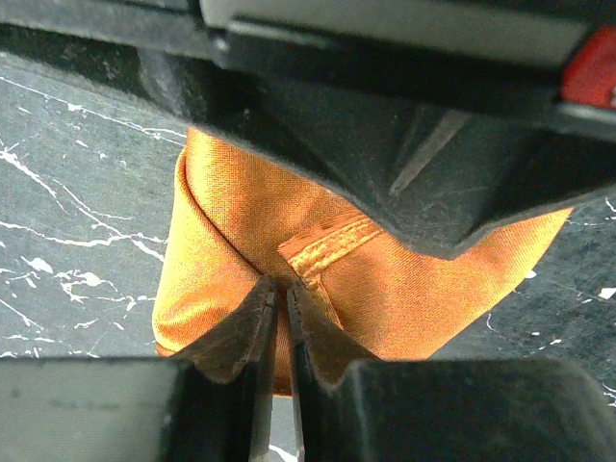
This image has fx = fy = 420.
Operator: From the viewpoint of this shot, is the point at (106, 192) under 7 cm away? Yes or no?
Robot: no
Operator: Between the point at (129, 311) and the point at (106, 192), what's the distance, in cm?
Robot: 5.2
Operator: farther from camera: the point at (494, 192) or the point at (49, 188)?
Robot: point at (49, 188)
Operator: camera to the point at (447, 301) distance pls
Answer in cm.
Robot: 12.7
